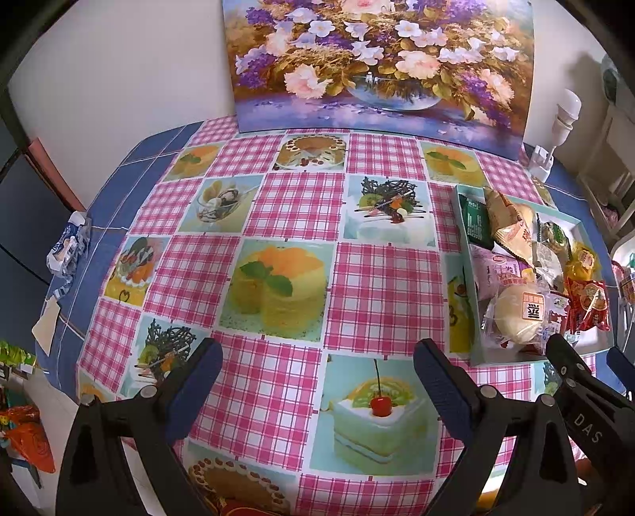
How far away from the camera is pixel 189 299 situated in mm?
270

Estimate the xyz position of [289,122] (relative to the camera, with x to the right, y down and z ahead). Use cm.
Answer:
(-5.3, -29.6, 41.4)

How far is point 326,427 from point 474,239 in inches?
9.94

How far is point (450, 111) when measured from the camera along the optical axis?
0.324 m

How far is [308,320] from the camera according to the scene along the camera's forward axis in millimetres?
244

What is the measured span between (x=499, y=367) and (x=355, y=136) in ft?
1.383

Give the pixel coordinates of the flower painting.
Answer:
(377, 64)

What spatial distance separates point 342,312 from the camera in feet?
0.800

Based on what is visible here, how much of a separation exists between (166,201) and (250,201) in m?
0.179

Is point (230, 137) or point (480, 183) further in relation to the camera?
point (230, 137)

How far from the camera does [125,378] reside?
0.222 metres

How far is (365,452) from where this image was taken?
172mm

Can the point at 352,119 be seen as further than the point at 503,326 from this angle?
Yes

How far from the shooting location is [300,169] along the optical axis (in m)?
0.357

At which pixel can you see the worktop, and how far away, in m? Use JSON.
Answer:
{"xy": [380, 285], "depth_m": 0.253}

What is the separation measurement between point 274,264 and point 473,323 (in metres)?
0.235

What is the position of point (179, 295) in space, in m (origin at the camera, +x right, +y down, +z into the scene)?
(-0.173, 0.029, 0.274)

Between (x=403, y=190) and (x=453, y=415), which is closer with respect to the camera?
(x=453, y=415)

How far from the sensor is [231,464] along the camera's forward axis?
171 millimetres
